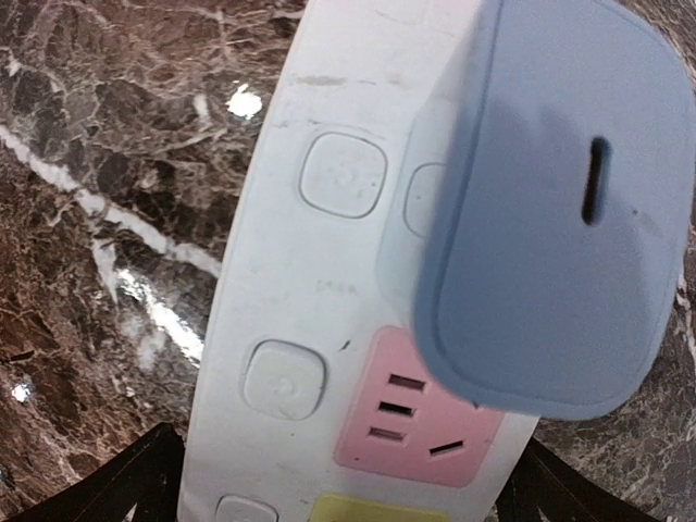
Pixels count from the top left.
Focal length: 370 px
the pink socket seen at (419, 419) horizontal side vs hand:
Right
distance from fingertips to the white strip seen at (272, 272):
57 mm
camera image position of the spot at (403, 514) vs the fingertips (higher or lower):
Lower
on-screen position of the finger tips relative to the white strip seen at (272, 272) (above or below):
Below
